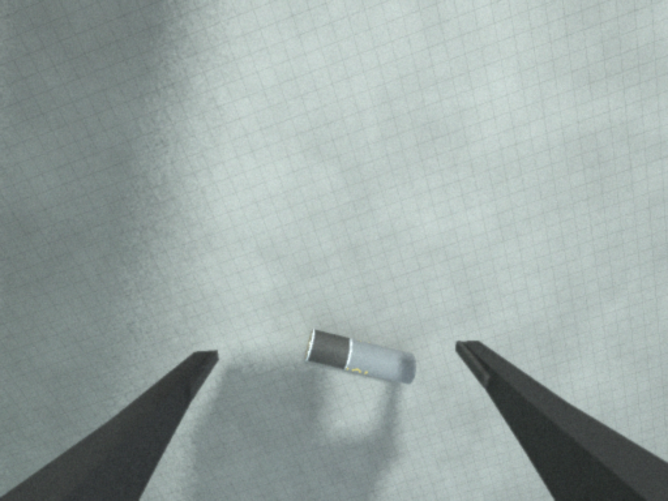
depth order the battery located at <360, 356> vs the surface at <307, 432> - farther:
the surface at <307, 432>
sensor-to-surface at <431, 56> distance:
5 in
nearer item, the surface at <342, 133> vs the surface at <455, 311>:
the surface at <342, 133>
depth reading for the surface at <292, 9>:
5 in
the surface at <165, 277> z-depth:
6 in
